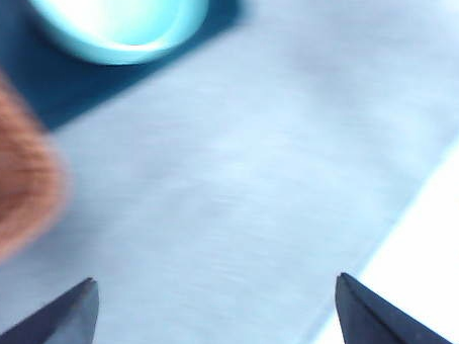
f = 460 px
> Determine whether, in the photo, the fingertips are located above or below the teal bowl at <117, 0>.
Below.
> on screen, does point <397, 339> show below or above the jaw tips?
Below.
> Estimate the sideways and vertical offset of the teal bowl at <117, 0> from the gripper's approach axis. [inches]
3.4 in to the left, 3.0 in up.
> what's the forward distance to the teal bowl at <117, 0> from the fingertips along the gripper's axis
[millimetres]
307 mm.
